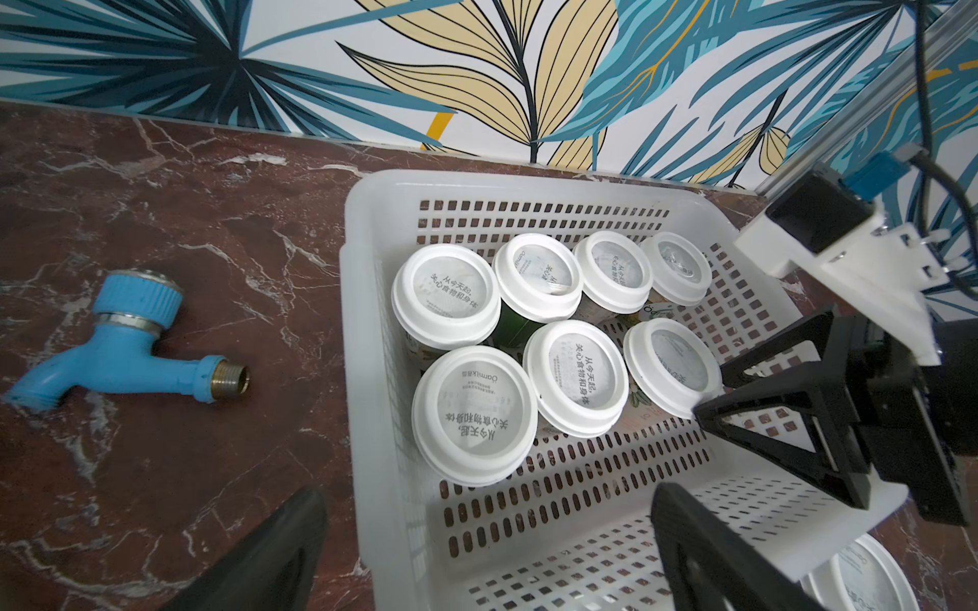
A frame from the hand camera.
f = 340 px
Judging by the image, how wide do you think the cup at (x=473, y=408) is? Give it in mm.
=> 68mm.
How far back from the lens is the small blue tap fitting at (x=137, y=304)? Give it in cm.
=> 21.1cm.
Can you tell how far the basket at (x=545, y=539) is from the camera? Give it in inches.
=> 9.3in.
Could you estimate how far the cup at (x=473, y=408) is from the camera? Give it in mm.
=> 195mm.
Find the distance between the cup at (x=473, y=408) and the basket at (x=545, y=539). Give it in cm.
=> 11.5cm.
